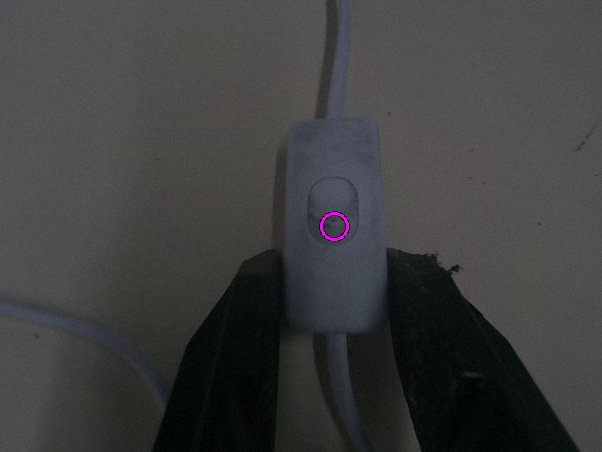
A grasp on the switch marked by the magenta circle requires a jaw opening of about 12 millimetres.
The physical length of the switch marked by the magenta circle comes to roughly 17 millimetres.
